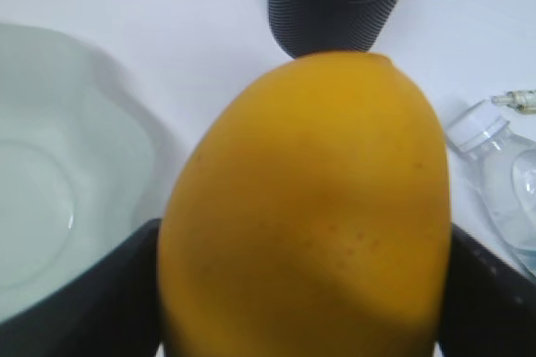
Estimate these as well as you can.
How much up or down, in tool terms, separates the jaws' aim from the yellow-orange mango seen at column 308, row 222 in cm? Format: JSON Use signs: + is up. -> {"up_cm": 3.0}
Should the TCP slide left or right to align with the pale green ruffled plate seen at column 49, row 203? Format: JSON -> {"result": "left"}
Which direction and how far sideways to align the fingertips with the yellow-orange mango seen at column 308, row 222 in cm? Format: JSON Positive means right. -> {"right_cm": 0.1}
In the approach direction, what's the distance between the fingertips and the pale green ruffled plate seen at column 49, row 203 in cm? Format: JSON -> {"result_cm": 14.1}
